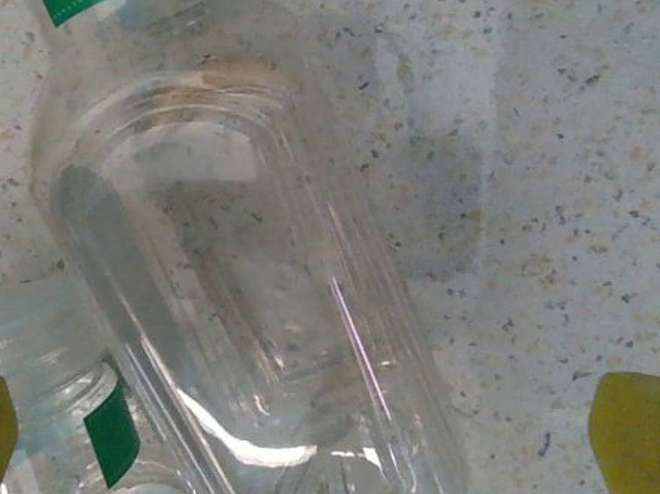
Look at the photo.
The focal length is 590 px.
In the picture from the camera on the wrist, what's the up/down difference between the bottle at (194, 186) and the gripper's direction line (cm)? up by 2.7 cm
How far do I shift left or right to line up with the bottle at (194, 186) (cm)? left by 1.8 cm
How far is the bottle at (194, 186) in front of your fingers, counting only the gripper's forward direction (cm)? 2.3 cm
